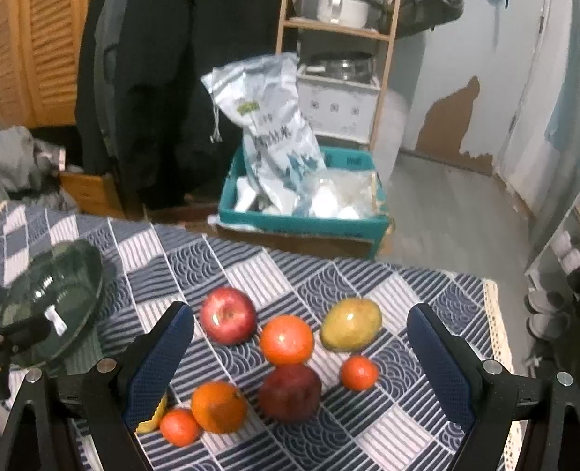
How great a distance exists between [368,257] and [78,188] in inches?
40.71

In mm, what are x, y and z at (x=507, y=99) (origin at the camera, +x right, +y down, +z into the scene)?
(1243, -780, 1174)

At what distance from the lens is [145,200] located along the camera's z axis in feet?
3.070

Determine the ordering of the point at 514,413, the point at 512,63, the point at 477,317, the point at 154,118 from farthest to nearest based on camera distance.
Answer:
the point at 512,63 → the point at 154,118 → the point at 477,317 → the point at 514,413

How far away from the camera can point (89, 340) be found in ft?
1.010

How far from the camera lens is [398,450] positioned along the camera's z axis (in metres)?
0.259

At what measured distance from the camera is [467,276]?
0.418 meters

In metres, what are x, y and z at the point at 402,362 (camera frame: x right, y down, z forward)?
(0.152, 0.175, 0.349)

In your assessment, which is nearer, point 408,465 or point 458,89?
point 408,465

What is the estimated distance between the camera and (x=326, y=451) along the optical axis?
10.33 inches

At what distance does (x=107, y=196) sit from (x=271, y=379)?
2.971 feet

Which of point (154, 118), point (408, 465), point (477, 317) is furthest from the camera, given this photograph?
point (154, 118)

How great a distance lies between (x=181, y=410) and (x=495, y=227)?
1.461 meters

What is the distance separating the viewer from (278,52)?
643mm

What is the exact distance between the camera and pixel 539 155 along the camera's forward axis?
1.114m

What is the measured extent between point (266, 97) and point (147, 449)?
0.650 m

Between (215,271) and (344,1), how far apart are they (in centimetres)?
71.0

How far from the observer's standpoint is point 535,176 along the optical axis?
116.4 cm

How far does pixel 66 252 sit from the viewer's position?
15.93 inches

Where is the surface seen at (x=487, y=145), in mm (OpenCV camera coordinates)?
(1208, -547, 1406)

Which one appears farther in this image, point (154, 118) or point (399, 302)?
point (154, 118)

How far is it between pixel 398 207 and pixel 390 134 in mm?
331

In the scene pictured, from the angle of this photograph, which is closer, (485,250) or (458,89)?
(485,250)
